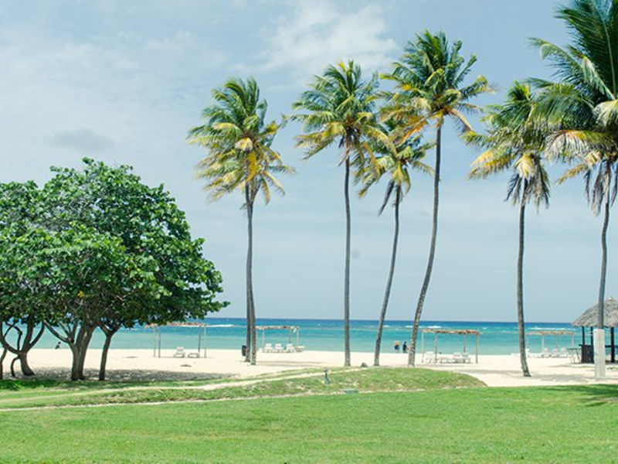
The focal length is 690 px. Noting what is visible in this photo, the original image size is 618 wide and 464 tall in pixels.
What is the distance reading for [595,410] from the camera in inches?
547

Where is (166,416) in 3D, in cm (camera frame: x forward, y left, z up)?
(1270, 262, -339)

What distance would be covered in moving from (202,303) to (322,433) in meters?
11.4

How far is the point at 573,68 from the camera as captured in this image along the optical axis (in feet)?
57.3

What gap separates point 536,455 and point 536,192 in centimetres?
1657

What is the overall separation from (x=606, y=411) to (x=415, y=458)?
6464 mm

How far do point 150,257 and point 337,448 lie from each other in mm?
11551

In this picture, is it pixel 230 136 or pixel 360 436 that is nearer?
pixel 360 436

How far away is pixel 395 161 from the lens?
94.9ft

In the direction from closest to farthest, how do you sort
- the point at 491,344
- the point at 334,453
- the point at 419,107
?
1. the point at 334,453
2. the point at 419,107
3. the point at 491,344

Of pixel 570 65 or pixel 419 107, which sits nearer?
pixel 570 65

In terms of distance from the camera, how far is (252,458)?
8984mm

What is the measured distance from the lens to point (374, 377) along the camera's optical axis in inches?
764

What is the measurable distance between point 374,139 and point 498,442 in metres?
18.9

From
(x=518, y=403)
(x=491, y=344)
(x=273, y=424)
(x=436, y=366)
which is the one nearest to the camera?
(x=273, y=424)

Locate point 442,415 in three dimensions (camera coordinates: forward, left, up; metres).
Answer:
(13.30, -2.57, -3.54)

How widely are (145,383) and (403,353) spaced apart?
1340 inches

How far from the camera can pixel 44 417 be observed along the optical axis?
1205 centimetres

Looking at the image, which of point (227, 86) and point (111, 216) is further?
point (227, 86)

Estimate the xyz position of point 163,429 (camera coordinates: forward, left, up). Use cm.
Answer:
(1127, 238, -322)

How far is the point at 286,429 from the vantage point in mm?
11594

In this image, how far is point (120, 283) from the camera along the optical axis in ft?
63.3

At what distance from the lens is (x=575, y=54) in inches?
688
